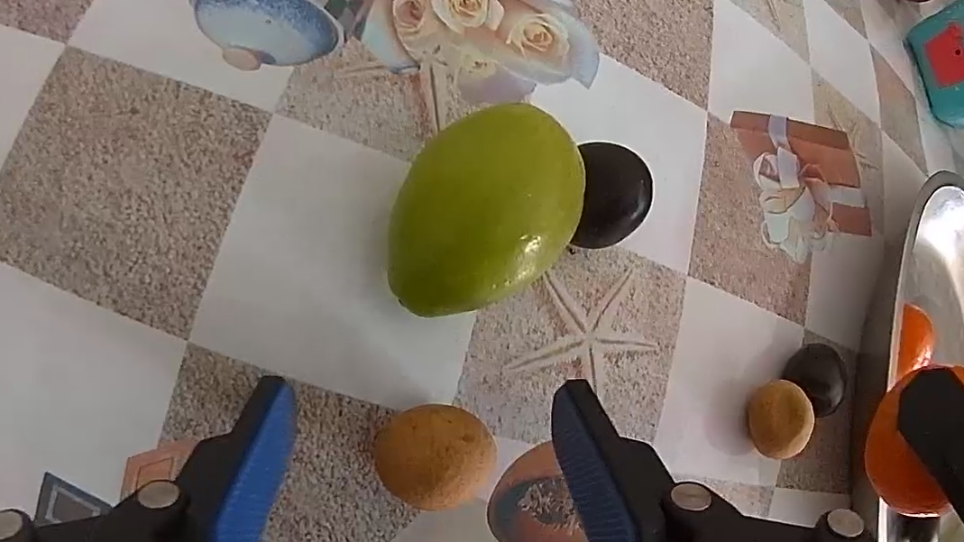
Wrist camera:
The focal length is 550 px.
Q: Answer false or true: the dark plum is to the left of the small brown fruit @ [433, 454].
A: false
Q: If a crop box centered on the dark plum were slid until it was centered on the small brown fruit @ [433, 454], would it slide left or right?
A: left
